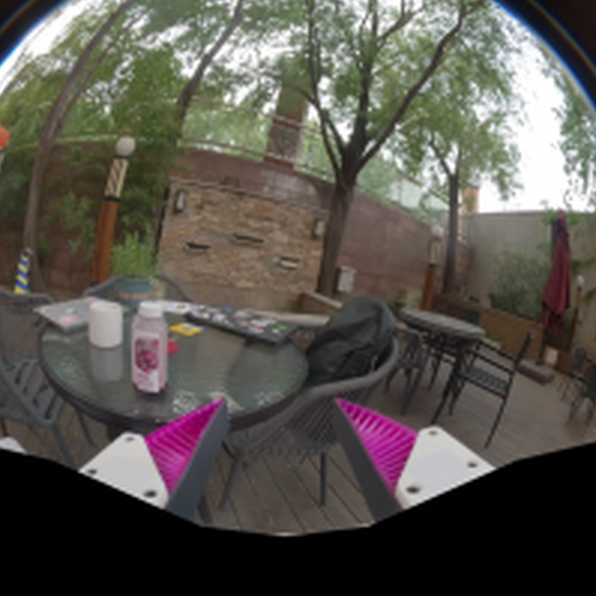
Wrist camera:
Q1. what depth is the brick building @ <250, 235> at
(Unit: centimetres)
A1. approx. 364.2cm

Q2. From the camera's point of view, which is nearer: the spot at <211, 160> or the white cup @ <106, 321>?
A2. the white cup @ <106, 321>

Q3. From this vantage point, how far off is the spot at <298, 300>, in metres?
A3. approx. 4.267m

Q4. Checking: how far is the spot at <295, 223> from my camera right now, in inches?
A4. approx. 154.5in

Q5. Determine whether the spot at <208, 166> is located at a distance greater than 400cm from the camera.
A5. no

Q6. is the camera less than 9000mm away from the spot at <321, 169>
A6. yes

